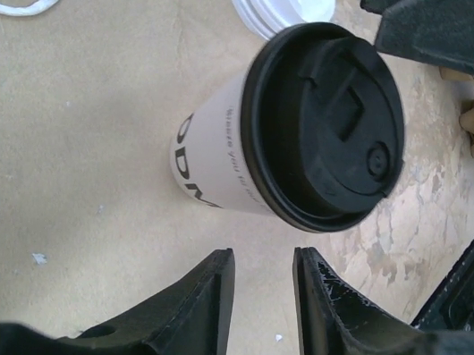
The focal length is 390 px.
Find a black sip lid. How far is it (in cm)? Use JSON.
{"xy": [323, 112], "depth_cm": 14.6}
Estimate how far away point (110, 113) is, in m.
0.217
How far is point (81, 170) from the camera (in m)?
0.207
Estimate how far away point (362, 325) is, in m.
0.076
